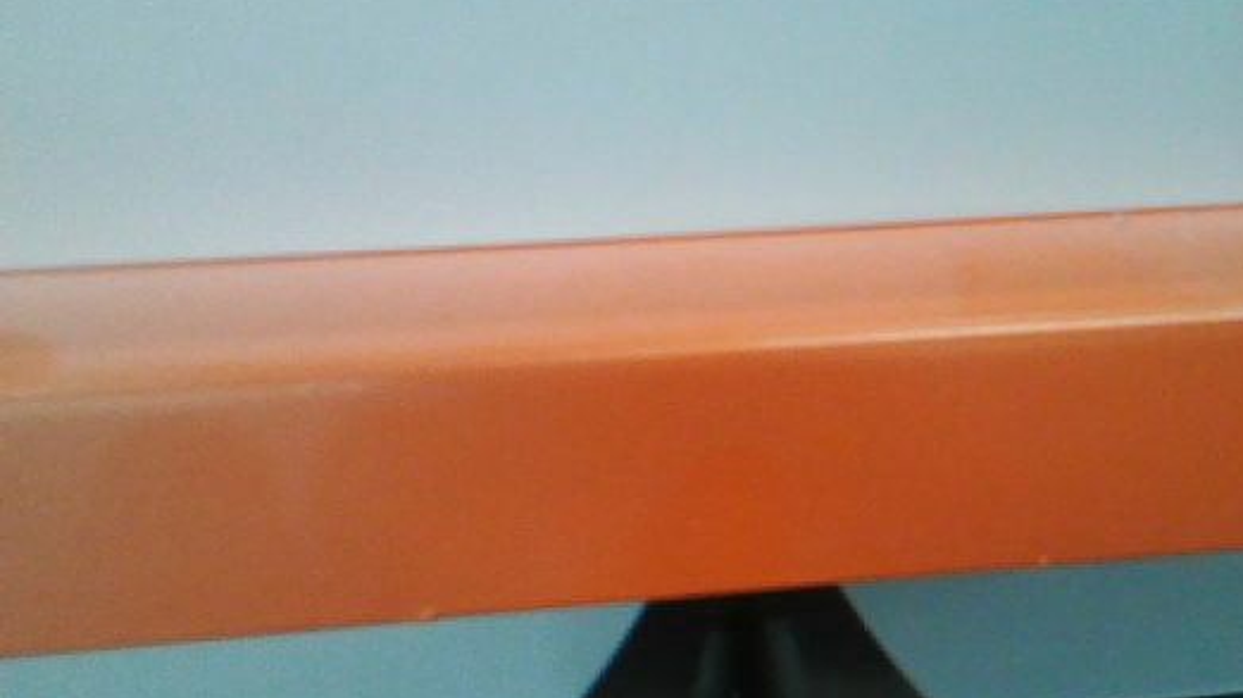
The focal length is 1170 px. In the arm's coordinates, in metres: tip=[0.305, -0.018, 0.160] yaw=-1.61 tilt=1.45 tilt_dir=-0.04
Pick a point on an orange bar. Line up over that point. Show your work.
Orange bar: at (763, 439)
Where the gripper would land: (740, 605)
Gap right in the picture ≈ 0.002 m
Gap up in the picture ≈ -0.018 m, after correcting for the viewing angle (in raw pixels, the point is above the landing spot)
Picture right, in the arm's axes = (cos(yaw), sin(yaw)) = (cos(-1.61), sin(-1.61)) = (-0.039, -0.999)
Picture up, in the arm's axes = (-sin(yaw), cos(yaw)) = (0.999, -0.039)
Move = gap right × picture right + gap up × picture up = 0.002 × (-0.039, -0.999) + (-0.018) × (0.999, -0.039) = (-0.018, -0.001) m
Goal = tip + move = (0.305, -0.018) + (-0.018, -0.001) = (0.287, -0.019) m
Distance to move = √((-0.018)² + (-0.001)²) = 0.018 m
Lined up before the move (within 0.02 m)? 0.018 < 0.02, so yes
